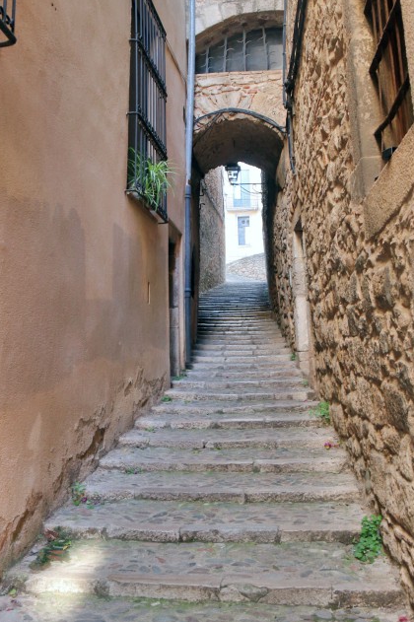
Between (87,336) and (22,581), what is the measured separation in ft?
4.76

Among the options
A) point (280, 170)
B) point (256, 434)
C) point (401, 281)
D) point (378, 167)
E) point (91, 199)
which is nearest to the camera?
point (401, 281)

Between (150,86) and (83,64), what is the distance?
175 centimetres

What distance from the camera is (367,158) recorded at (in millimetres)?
2464

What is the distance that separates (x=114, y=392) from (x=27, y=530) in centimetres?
142

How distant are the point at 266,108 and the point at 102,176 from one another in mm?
4243

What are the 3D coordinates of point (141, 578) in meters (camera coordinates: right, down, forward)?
(-0.30, 1.22, 2.27)

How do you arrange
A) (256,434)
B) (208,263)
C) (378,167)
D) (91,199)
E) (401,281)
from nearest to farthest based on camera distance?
(401,281)
(378,167)
(91,199)
(256,434)
(208,263)

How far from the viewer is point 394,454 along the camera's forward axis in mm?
2172

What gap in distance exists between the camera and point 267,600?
2.13 m

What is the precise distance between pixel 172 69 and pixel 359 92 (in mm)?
4178

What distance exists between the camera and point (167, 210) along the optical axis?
17.8 feet

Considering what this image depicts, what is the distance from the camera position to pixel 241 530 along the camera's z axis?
2593 millimetres

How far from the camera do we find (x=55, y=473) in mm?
2820

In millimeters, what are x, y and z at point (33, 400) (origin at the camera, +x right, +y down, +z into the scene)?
(-886, 457, 2544)

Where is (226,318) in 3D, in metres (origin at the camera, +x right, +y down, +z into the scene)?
(0.34, 0.14, 8.72)

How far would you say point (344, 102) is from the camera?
2848 mm

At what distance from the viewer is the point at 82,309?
3187 millimetres

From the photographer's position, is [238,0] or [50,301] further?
[238,0]

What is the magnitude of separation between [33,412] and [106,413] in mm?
1150

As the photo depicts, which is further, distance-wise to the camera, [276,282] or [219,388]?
[276,282]

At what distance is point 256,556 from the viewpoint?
95.3 inches

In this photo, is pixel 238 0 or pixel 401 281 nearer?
pixel 401 281
